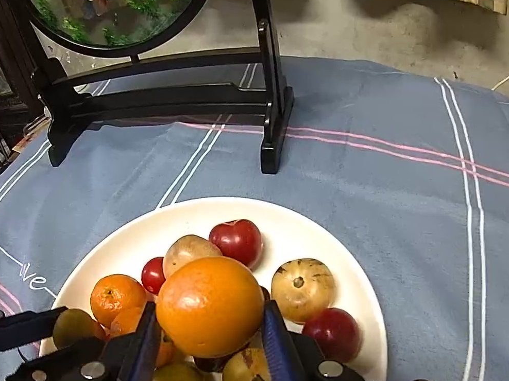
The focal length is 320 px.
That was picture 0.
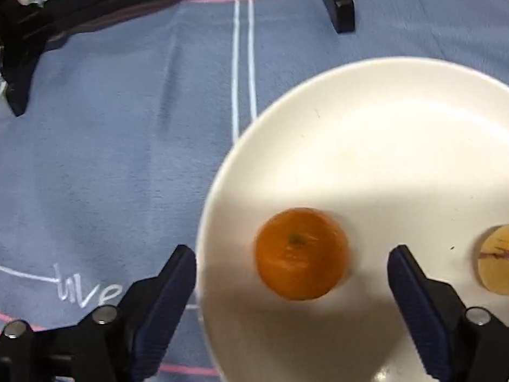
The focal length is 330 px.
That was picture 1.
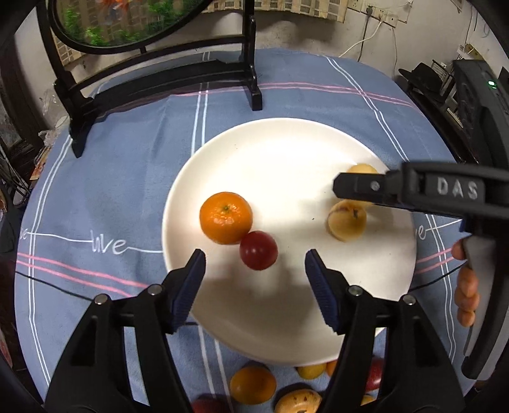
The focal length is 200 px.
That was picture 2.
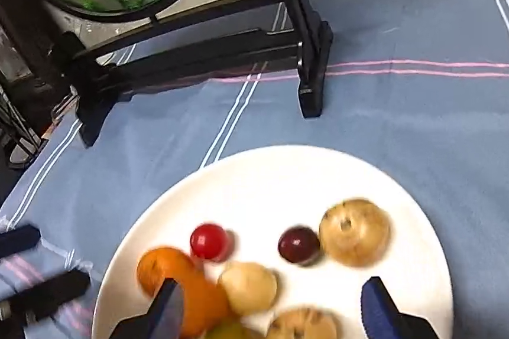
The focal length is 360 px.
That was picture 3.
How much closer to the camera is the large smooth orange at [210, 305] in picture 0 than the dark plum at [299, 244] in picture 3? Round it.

13 cm.

